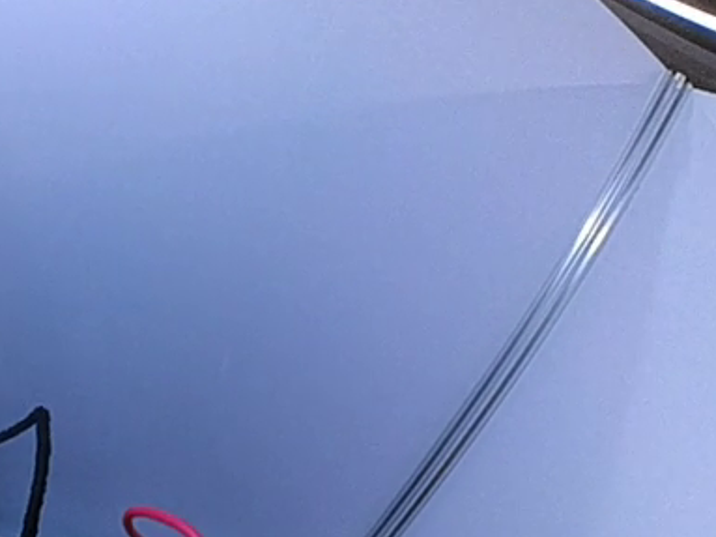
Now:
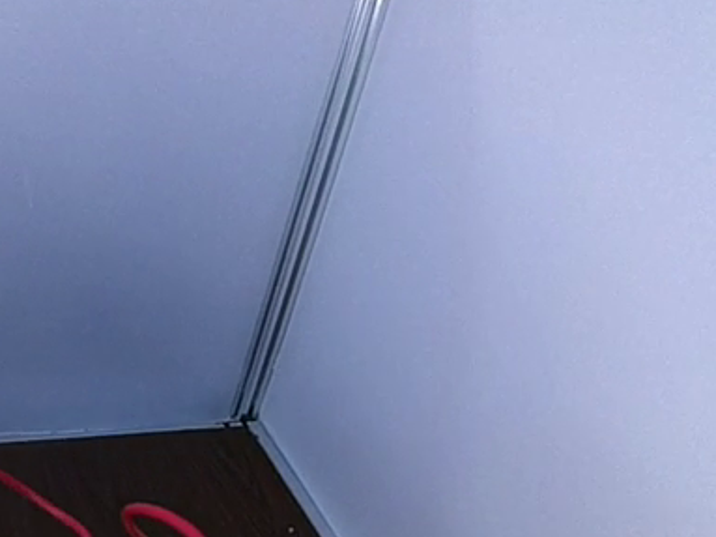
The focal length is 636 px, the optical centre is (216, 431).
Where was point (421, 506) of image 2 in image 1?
out of view
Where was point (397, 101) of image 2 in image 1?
[554, 389]
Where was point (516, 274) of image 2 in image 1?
out of view
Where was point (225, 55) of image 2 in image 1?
[425, 305]
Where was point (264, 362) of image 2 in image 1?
out of view
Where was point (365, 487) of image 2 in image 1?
out of view
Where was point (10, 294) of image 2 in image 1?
[173, 452]
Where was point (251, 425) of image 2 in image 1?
out of view
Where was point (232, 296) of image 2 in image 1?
[357, 505]
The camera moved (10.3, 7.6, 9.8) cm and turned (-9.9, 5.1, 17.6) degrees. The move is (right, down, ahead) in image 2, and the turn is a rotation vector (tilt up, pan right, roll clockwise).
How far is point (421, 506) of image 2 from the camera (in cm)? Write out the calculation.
Same point in image 1: out of view, so can't triangulate
Depth by eye ≈ 65.2 cm
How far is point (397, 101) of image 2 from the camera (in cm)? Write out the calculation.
Same point in image 1: (554, 389)
Lens distortion: too large to triangulate
Depth by eye ≈ 62.7 cm
